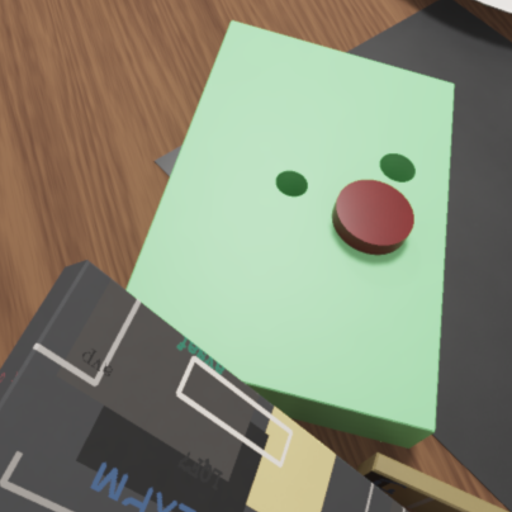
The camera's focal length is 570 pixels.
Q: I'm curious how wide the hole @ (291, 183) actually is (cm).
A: 1.5
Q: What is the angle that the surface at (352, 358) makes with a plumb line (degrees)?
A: 90
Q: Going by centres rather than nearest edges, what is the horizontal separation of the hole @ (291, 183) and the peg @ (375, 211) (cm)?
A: 3.8
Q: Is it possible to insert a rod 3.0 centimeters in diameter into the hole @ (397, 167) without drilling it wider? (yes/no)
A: no
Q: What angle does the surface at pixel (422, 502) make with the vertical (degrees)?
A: 0
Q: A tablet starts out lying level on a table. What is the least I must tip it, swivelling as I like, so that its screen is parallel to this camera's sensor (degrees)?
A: 33
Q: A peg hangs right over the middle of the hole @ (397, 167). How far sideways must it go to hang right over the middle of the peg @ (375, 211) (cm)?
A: 3.6
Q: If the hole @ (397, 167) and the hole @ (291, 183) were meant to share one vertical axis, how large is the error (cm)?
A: 5.3
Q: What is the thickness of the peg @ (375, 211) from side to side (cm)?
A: 3.4
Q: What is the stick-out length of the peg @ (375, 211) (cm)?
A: 0.8
